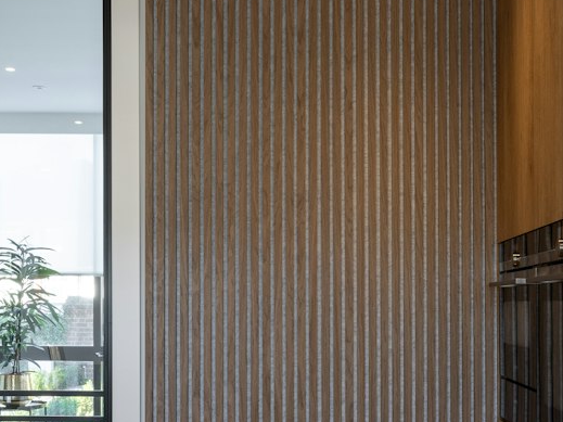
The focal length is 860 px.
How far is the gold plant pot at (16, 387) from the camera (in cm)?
309.7
